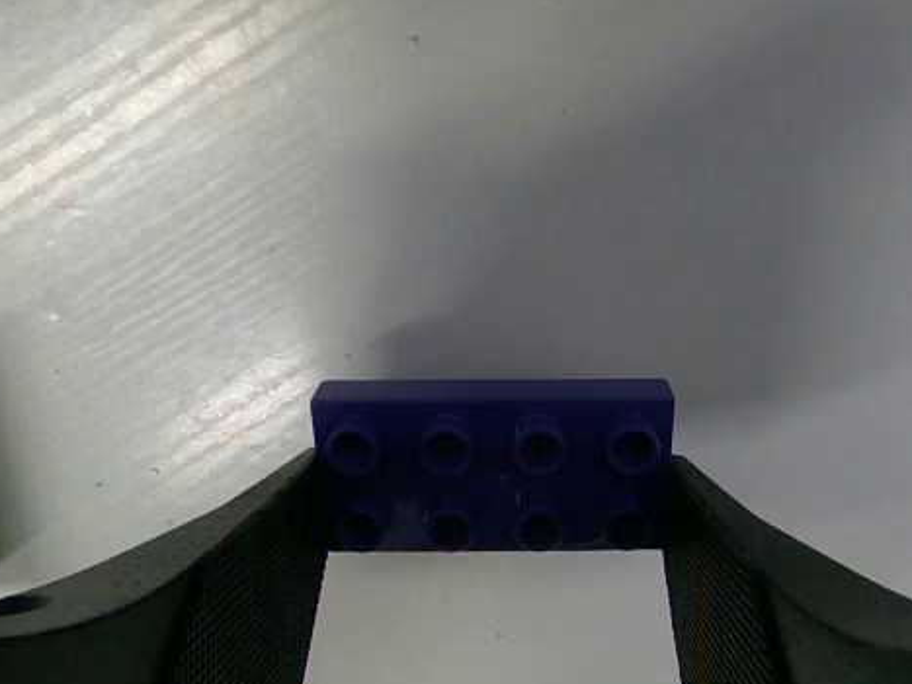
Question: fingers to the flat blue-purple studded plastic brick located at (493, 458) how far
Answer: 1.7 cm

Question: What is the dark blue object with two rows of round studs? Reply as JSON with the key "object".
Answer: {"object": "toy building brick"}

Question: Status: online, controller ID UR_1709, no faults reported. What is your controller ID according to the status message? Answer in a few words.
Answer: UR_1709

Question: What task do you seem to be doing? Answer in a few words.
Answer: Picking up or placing a toy brick

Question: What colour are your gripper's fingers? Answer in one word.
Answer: Black

